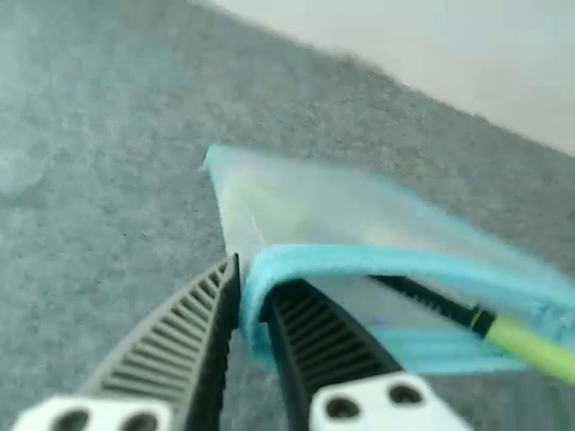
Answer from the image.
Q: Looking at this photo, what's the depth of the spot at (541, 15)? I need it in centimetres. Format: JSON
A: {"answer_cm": 35}
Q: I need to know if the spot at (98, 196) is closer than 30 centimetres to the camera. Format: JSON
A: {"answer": true}
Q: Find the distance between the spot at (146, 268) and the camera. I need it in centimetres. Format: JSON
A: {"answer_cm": 22}
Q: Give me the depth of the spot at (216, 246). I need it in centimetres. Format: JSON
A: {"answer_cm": 24}
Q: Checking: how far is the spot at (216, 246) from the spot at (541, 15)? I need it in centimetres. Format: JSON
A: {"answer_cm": 34}
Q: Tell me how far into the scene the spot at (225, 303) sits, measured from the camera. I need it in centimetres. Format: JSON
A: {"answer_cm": 11}
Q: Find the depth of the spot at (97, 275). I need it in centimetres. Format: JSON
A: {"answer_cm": 21}
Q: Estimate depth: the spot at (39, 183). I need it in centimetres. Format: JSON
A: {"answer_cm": 22}
